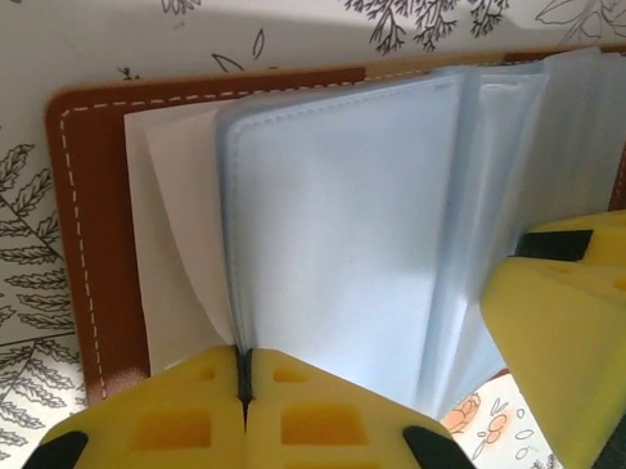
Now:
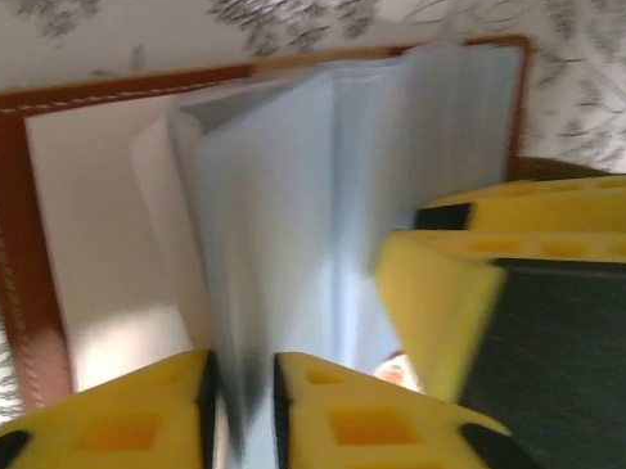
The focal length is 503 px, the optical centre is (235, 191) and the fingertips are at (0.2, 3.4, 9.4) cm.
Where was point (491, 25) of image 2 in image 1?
[622, 30]
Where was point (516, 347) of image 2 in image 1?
out of view
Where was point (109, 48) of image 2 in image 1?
[232, 30]
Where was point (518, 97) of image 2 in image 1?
out of view
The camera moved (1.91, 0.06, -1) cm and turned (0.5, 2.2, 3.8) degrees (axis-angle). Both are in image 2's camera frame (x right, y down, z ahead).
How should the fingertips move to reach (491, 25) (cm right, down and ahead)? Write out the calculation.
Same point in image 1: (622, 30)
Lens distortion: small
Corrected for the turn = (622, 30) rotated by (-0.5, -2.2, -3.8) degrees = (580, 15)
Disparity in x = 580 − 491 = 89 px
Pixels from centre = 580 − 235 = 345 px
Depth = (focal length × move right − pixels from centre × move ahead) ÷ disparity = (503 × 1.91 − 345 × (-1)) ÷ 89 = (960.73 − (-345)) ÷ 89 = 1305.73 ÷ 89 = 14.7 cm
Right of the camera = (x − centre x) × depth ÷ focal length = (491 − 235) × 14.7 ÷ 503 = 7.5 cm
Down from the camera = (y − centre y) × depth ÷ focal length = (25 − 191) × 14.7 ÷ 503 = -4.9 cm
From the fingertips = (right, down, depth) − fingertips = (7.5, -4.9, 14.7) − (0.2, 3.4, 9.4) = (7.3, -8.3, 5.3) cm
Would the fingertips close on that exact spot? no
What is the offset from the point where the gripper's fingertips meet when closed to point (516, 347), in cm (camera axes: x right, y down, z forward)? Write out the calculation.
Same point in image 1: out of view, so can't triangulate
Depth by eye ≈ 9.1 cm
Right of the camera = (x − centre x) × depth ÷ focal length = (516 − 235) × 9.1 ÷ 503 = 5.1 cm
Down from the camera = (y − centre y) × depth ÷ focal length = (347 − 191) × 9.1 ÷ 503 = 2.8 cm
From the fingertips = (right, down, depth) − fingertips = (5.1, 2.8, 9.1) − (0.2, 3.4, 9.4) = (4.9, -0.6, -0.3) cm
Would the fingertips close on that exact spot? maybe
